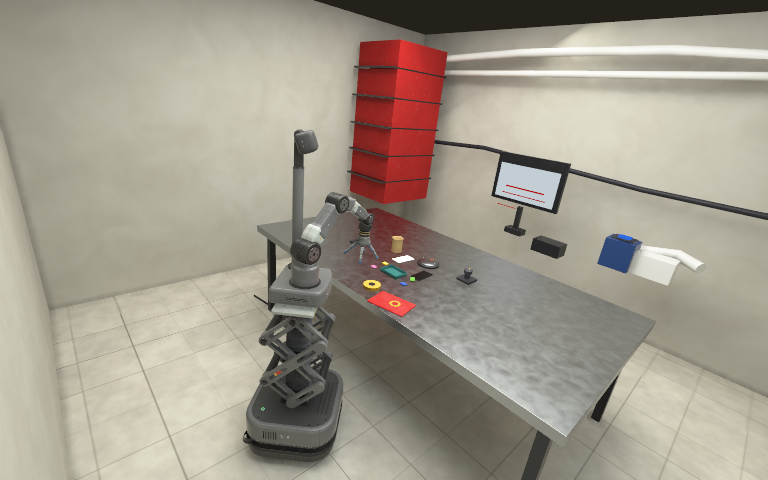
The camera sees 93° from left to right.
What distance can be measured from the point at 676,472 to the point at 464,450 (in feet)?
3.880

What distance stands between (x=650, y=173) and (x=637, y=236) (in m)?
0.534

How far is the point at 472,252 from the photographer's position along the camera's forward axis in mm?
2754

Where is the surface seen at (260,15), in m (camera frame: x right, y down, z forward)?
(-1.051, -1.910, 3.087)

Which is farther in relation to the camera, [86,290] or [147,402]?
[86,290]

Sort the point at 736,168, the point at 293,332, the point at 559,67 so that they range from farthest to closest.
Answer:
the point at 559,67 > the point at 736,168 > the point at 293,332

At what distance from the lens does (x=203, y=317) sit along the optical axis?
9.482 ft

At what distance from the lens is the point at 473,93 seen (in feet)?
13.210

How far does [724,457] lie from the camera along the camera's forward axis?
7.012 ft

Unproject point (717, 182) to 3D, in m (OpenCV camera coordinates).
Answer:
(2.468, -0.426, 2.684)

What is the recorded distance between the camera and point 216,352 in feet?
8.296

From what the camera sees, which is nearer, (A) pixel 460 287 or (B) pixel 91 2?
(A) pixel 460 287

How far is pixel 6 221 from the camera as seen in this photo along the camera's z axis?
1521 mm

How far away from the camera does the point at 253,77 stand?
10.538ft

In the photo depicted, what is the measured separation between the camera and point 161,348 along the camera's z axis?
250.9 centimetres

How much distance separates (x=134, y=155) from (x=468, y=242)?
11.273ft

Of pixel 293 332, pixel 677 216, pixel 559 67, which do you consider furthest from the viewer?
pixel 559 67

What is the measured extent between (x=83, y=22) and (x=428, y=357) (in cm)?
328.5

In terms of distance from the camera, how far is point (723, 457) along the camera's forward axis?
2.136 meters

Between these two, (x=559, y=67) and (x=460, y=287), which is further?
(x=559, y=67)

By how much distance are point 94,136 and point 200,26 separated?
114.8cm

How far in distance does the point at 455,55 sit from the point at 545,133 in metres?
1.253

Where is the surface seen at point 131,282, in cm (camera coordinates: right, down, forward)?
(-215.2, 36.2, 309.2)
